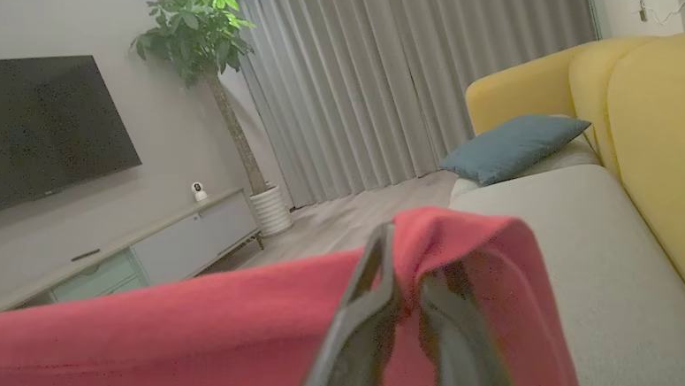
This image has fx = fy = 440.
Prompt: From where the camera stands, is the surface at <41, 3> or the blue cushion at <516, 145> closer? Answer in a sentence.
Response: Out of the surface at <41, 3> and the blue cushion at <516, 145>, closest to the camera is the blue cushion at <516, 145>.

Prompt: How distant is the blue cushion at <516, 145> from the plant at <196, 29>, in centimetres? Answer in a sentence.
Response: The distance separating the plant at <196, 29> and the blue cushion at <516, 145> is roughly 254 centimetres.

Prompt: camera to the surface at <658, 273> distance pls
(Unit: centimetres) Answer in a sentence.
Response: The camera is separated from the surface at <658, 273> by 68 centimetres.

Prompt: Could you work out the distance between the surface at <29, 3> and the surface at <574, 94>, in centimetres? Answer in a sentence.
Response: Going straight from the surface at <29, 3> to the surface at <574, 94> covers 307 centimetres.

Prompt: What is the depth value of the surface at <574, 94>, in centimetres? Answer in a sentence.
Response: The surface at <574, 94> has a depth from the camera of 218 centimetres.

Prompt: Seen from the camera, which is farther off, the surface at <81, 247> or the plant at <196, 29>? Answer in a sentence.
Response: As for the surface at <81, 247> and the plant at <196, 29>, the farther away is the plant at <196, 29>.

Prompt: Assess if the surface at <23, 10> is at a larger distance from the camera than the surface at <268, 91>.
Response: no

